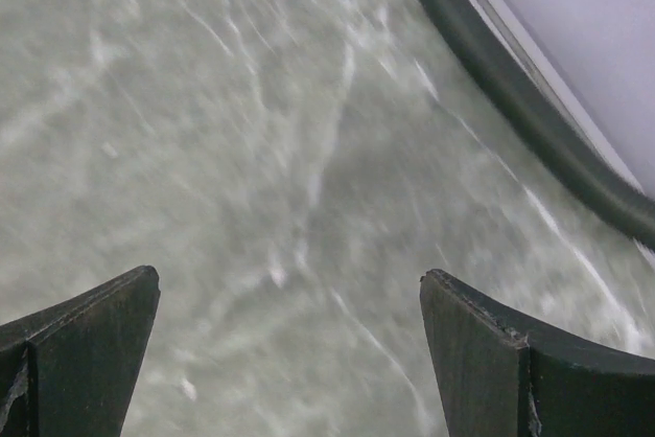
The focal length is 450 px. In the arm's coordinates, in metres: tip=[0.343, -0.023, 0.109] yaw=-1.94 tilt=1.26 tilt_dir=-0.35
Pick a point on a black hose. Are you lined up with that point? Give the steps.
Black hose: pixel (577, 171)
Where the gripper would land if it went straight down: (305, 328)
Offset right in the image ≈ 0.156 m
Offset up in the image ≈ 0.086 m
Image right, in the arm's axes = (cos(yaw), sin(yaw)) = (cos(-1.94), sin(-1.94)) = (-0.361, -0.933)
Image up, in the arm's axes = (-sin(yaw), cos(yaw)) = (0.933, -0.361)
Move = offset right × image right + offset up × image up = 0.156 × (-0.361, -0.933) + 0.086 × (0.933, -0.361) = (0.024, -0.177) m
Goal = tip + move = (0.343, -0.023) + (0.024, -0.177) = (0.367, -0.200) m
Length of the move = √(0.024² + (-0.177)²) = 0.179 m
Lined up (within 0.02 m)? 0.179 ≥ 0.02, so no
